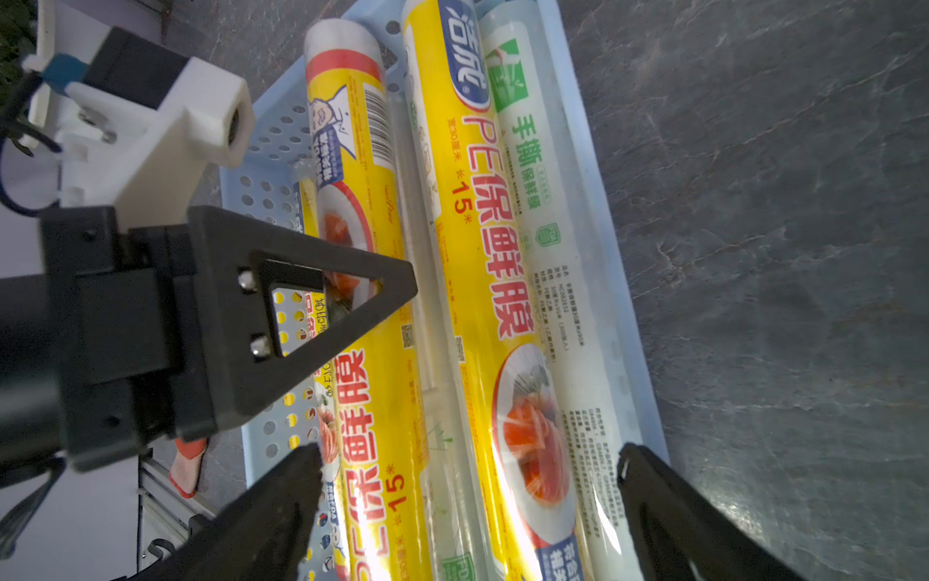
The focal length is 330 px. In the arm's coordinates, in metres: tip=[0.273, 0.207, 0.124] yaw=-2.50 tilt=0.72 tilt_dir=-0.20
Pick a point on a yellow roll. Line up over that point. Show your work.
Yellow roll: pixel (352, 150)
Where the gripper would land: (525, 431)
Offset right in the image ≈ -0.081 m
Offset up in the image ≈ 0.114 m
Image right, in the arm's axes = (cos(yaw), sin(yaw)) = (cos(-2.50), sin(-2.50)) = (-0.801, -0.598)
Image up, in the arm's axes = (-sin(yaw), cos(yaw)) = (0.598, -0.801)
Move = offset right × image right + offset up × image up = -0.081 × (-0.801, -0.598) + 0.114 × (0.598, -0.801) = (0.133, -0.043) m
Goal = tip + move = (0.273, 0.207) + (0.133, -0.043) = (0.406, 0.164) m
Length of the move = √(0.133² + (-0.043)²) = 0.140 m
Lined up to begin with (within 0.02 m)? 0.140 ≥ 0.02, so no
